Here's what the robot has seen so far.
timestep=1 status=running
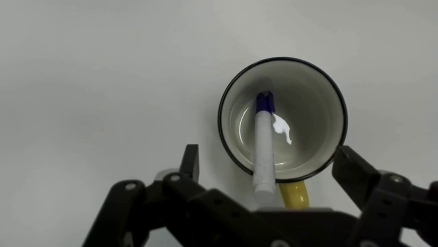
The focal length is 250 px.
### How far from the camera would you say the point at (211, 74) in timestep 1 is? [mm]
284 millimeters

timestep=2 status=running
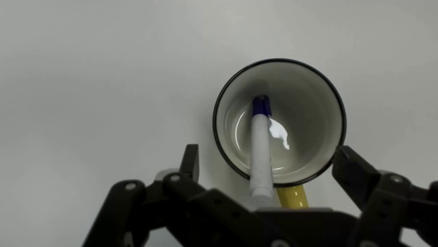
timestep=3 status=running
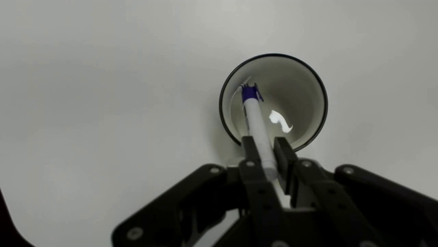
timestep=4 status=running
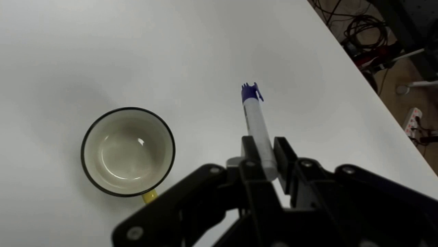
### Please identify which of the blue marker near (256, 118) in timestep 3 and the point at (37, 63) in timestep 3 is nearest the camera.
the blue marker near (256, 118) in timestep 3

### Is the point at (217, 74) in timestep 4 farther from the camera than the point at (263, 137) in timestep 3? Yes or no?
yes

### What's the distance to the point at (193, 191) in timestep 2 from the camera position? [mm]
104 millimeters

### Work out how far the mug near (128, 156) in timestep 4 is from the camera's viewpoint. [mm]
336 millimeters

